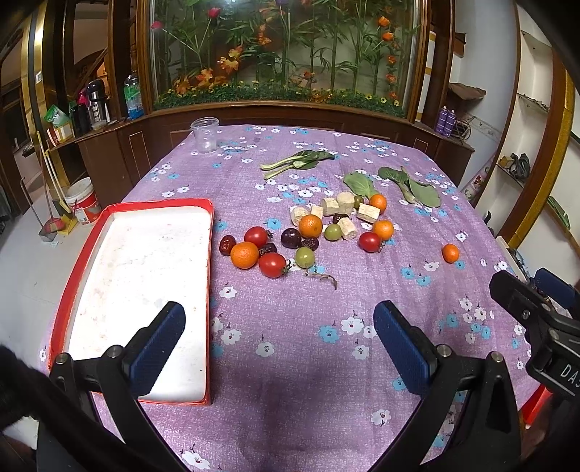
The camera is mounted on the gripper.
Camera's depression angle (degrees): 44
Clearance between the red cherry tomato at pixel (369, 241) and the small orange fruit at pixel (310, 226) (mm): 59
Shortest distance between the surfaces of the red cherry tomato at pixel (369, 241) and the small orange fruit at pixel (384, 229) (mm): 16
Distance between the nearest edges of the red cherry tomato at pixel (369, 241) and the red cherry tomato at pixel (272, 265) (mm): 120
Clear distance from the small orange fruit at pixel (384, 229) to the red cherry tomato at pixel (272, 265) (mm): 154
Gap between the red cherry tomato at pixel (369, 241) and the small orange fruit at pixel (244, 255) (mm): 149
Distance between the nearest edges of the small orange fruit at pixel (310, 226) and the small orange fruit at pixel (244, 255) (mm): 72
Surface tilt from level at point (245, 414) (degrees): 0
